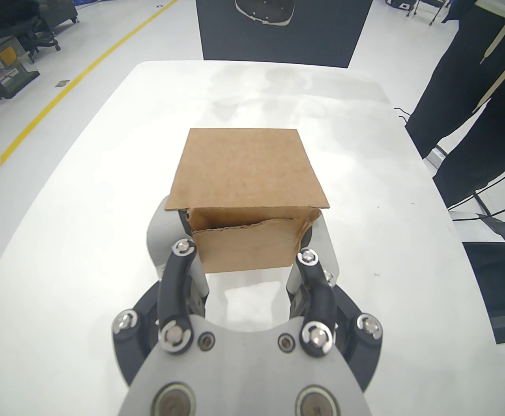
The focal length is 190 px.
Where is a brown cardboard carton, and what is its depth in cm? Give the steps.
Position in the image: (251, 194)
Edges: (167, 200), (326, 200)
Size in pixels = 326 - 167 = 159 px
Physical size: about 8.3 cm
Depth = focal length * physical size / size in pixels = 190 * 8.3 / 159 = 9.9 cm
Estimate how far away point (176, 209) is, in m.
0.092
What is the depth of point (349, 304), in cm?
8.2
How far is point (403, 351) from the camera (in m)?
0.165
